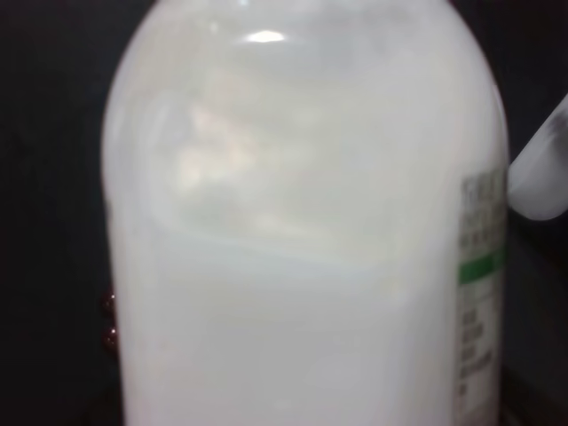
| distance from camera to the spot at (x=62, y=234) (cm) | 33 |
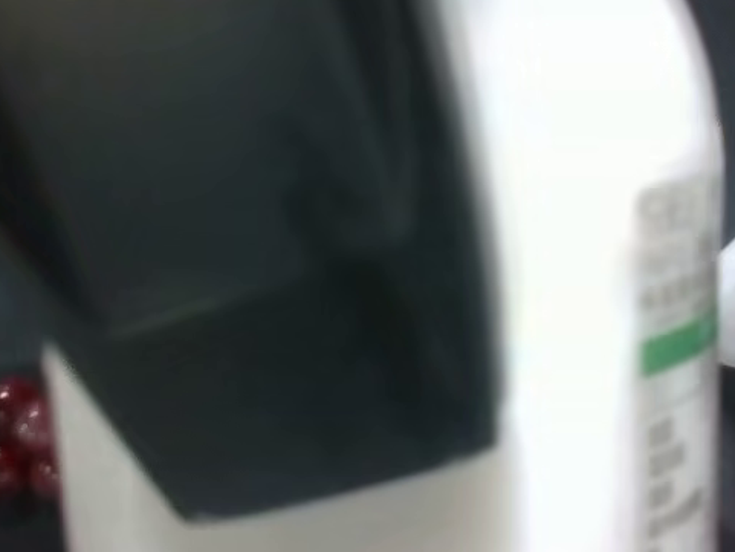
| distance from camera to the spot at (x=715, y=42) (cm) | 36 |
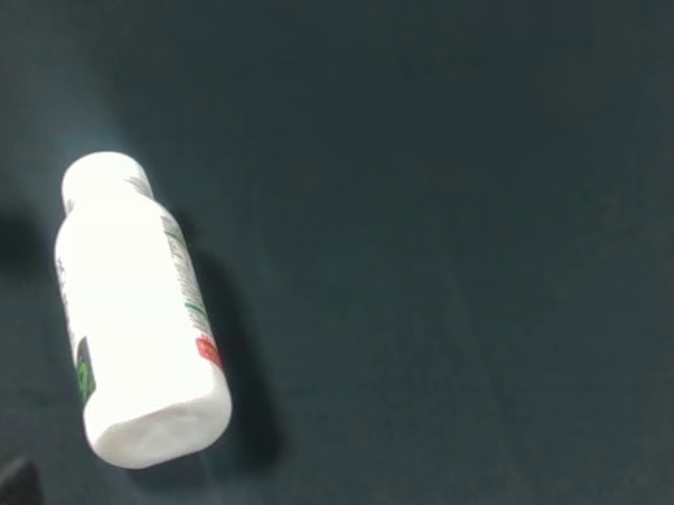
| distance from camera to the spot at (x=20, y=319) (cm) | 45 |
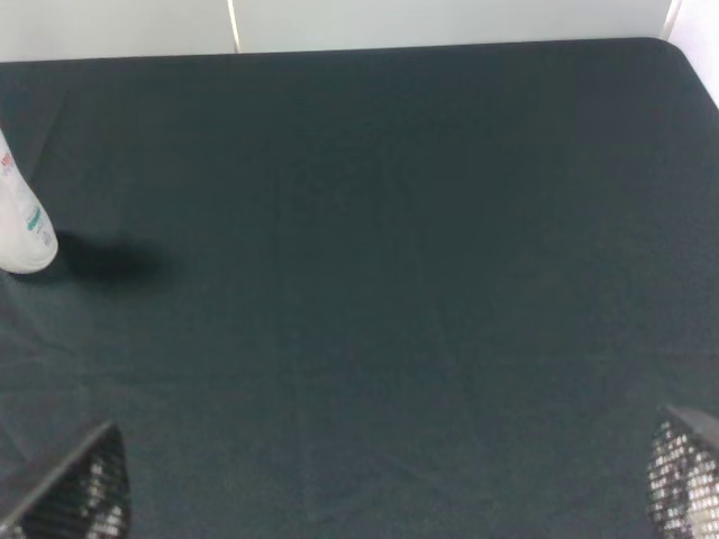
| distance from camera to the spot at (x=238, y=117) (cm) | 58 |
